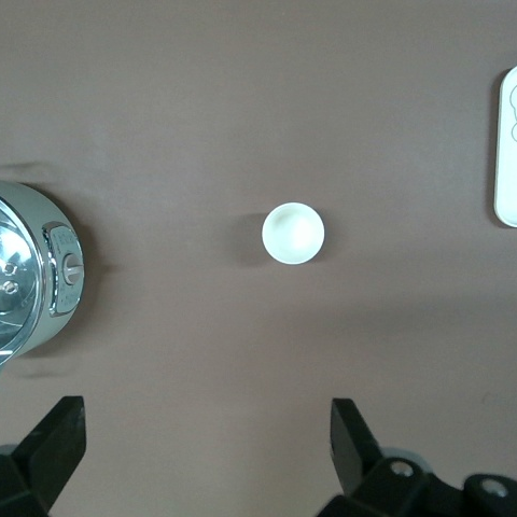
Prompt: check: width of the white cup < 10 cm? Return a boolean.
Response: true

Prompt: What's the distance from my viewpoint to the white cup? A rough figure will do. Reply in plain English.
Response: That's 56 cm.

